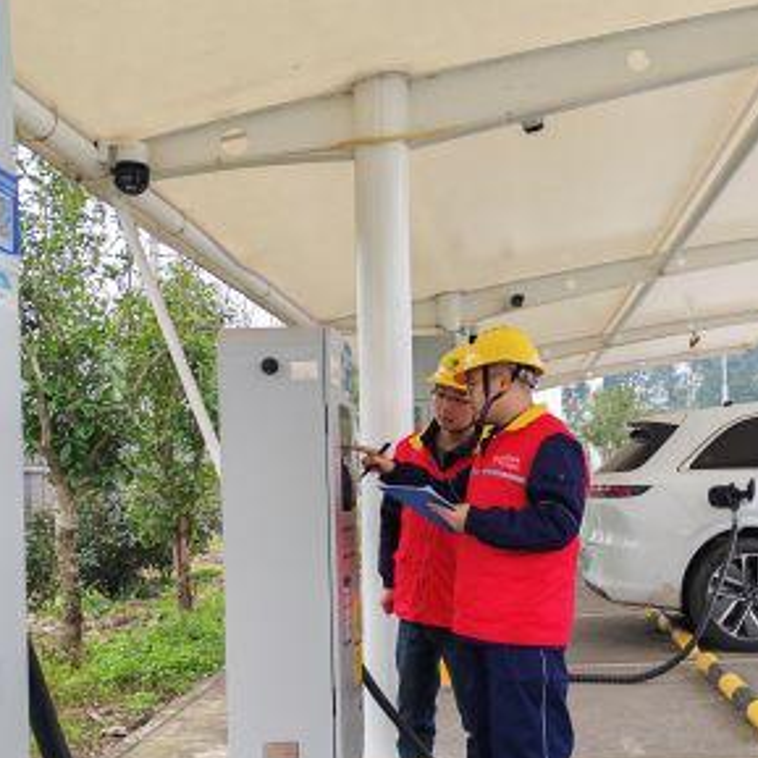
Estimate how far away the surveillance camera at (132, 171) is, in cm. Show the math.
Endpoints: (131, 144), (131, 198)
Actual size: about 27.2 cm
Size in the image = 198 - 144 = 54 px
Focal length: about 1170 px
Depth = focal length * actual size / size in the image = 1170 * 27.2 / 54 = 589.3 cm
